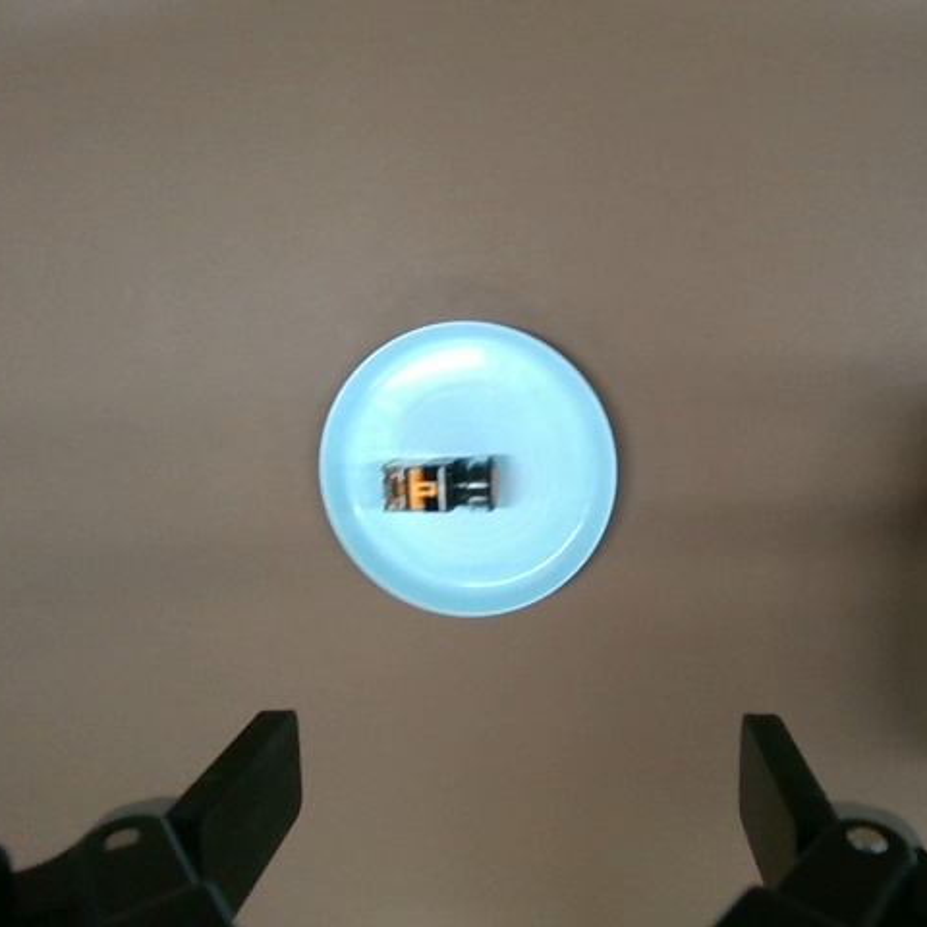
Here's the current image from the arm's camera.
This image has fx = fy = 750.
<question>Does reaching the blue plate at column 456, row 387 mean moving the hand left or right?</question>
<answer>Left</answer>
<question>The blue plate: how far in front of the fingers, along the direction the hand points? Roughly is fine.</question>
<answer>~12 inches</answer>
<question>how far is the blue plate off the gripper line vertically in the hand cam
Roughly is fine.</question>
<answer>3 inches up</answer>
